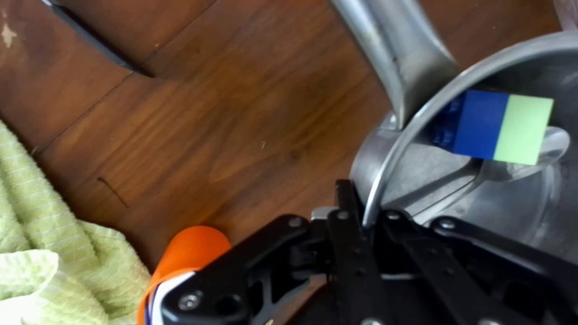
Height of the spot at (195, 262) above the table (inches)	3
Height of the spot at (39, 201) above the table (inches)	1
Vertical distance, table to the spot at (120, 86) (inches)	0
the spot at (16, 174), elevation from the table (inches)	1
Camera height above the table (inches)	11
